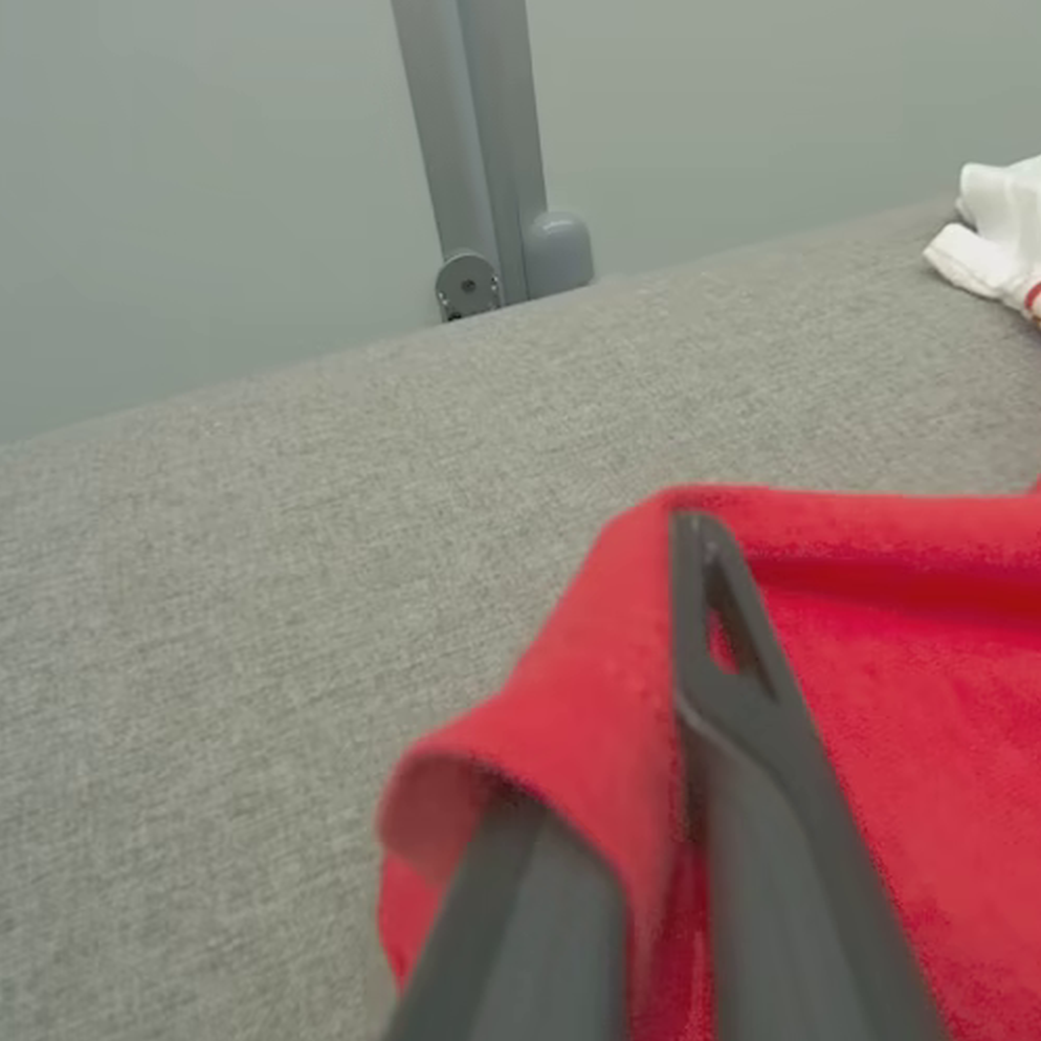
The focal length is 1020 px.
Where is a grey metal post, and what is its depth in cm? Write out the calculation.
Pixel: (470, 42)
Edge pixels: (398, 44), (526, 22)
Size in the image = √((526 − 398)² + (44 − 22)²) = 130 px
Physical size ≈ 7.0 cm
Depth = focal length × physical size ÷ size in the image = 1020 × 7.0 ÷ 130 = 54.9 cm
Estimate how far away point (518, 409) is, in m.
0.245
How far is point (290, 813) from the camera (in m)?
0.155
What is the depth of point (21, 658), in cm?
18.6
